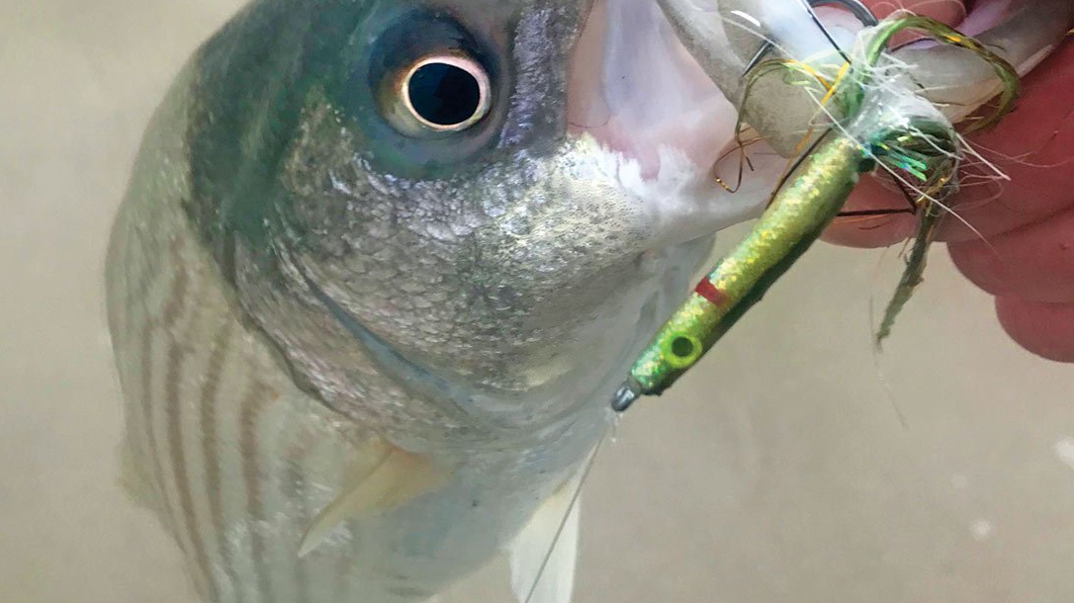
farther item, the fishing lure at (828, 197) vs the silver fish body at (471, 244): silver fish body
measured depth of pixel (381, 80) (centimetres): 24.8
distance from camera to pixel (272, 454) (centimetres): 31.7
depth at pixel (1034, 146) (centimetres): 23.3
